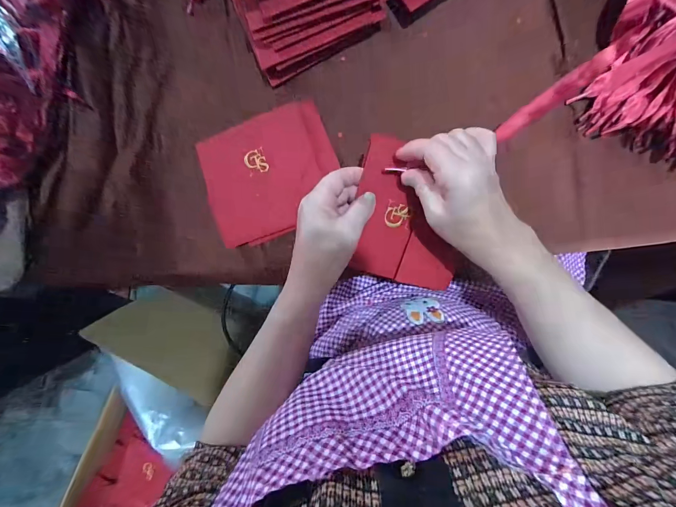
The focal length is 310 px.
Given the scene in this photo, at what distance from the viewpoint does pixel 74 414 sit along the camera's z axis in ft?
3.512

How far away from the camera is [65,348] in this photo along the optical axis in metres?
0.991

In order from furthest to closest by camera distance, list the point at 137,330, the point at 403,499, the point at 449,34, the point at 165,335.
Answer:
the point at 165,335 > the point at 137,330 > the point at 449,34 > the point at 403,499

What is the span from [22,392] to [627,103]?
1463mm

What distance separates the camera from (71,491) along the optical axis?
2.289 feet

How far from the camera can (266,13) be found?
1.120 feet

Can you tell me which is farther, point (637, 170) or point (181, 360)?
point (181, 360)

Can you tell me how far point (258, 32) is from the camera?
34.5cm

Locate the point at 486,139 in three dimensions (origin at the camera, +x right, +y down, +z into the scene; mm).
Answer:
(133, -102, 282)

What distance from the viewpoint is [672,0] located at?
0.316 m

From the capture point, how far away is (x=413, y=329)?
32.8 cm

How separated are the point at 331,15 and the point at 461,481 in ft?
1.465

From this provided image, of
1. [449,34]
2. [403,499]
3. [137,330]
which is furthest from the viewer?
[137,330]

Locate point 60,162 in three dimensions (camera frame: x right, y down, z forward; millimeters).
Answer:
(-378, -124, 428)

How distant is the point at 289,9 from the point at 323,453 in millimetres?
424

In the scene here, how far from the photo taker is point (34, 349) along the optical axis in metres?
0.876

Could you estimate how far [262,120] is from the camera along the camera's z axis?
379 millimetres

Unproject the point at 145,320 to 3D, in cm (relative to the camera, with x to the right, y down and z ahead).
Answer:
(-42.4, 14.8, 69.3)

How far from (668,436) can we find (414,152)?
0.884ft

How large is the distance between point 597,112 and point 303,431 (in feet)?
1.361

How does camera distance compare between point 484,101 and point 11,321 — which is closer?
point 484,101

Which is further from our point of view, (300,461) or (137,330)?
(137,330)

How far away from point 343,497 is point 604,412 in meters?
0.170
